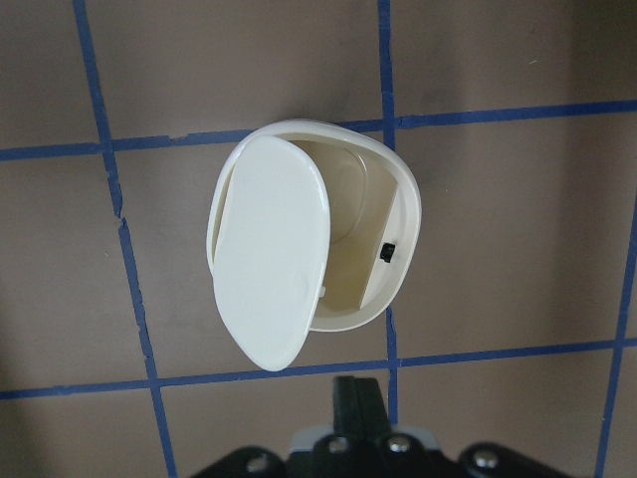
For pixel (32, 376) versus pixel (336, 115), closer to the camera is pixel (336, 115).
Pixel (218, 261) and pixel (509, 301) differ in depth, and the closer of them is pixel (218, 261).
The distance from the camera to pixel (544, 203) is 42.9 cm.
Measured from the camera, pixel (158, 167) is 40.3 cm away.
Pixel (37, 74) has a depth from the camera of 37.4 cm.
